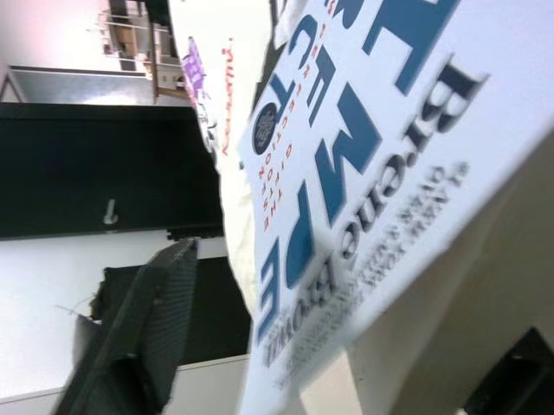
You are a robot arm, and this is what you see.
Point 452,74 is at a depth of 78 mm.
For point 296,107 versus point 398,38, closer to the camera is point 398,38.
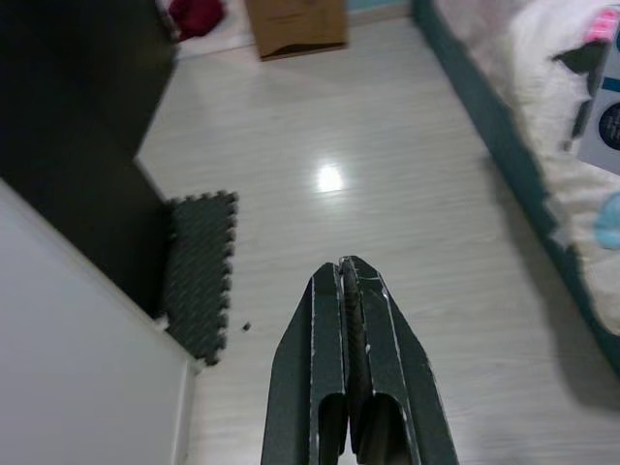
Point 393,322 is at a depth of 79 mm.
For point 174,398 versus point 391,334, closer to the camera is point 391,334.
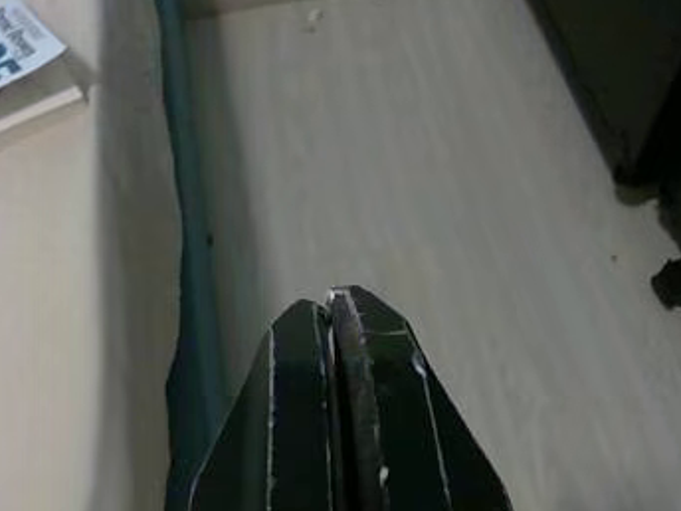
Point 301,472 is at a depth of 72 mm.
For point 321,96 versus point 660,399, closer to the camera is point 660,399.
